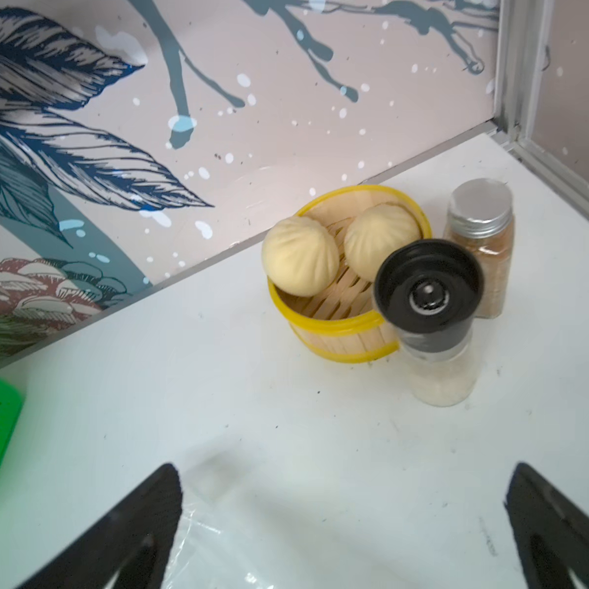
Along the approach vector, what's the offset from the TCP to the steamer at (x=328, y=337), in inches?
Roughly 6.9 in
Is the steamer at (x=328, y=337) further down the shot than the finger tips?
No
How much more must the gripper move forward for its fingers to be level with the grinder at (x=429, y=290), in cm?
Roughly 11.4 cm
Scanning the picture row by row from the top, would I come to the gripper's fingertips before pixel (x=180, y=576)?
Yes
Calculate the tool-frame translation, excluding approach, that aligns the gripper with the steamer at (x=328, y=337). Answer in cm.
Left 1.3 cm; down 7.2 cm
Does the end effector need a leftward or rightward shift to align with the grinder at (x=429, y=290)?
Right
